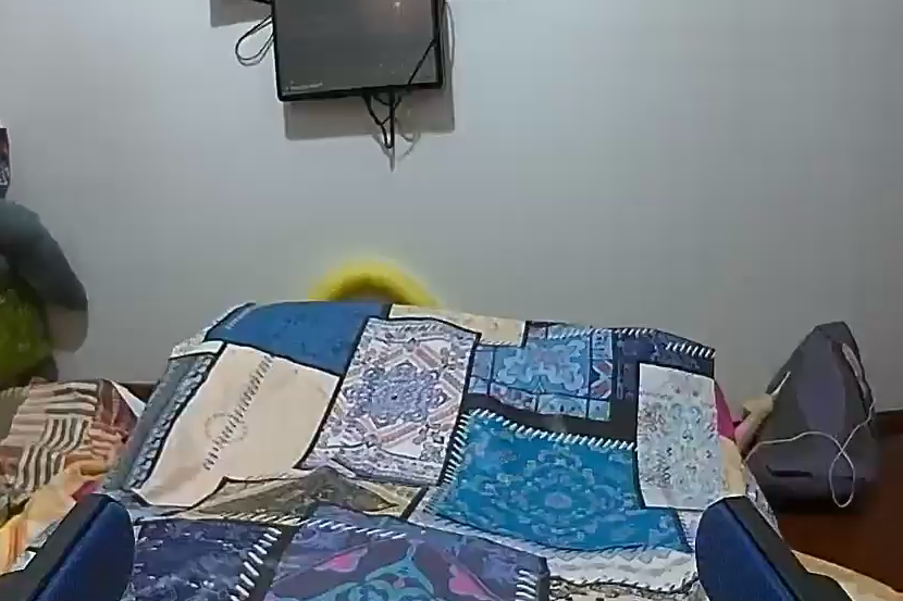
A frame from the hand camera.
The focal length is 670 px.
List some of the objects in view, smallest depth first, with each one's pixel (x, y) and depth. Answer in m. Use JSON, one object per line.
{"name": "gray backpack", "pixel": [818, 442], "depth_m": 1.303}
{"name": "yellow round object", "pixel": [360, 279], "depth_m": 1.710}

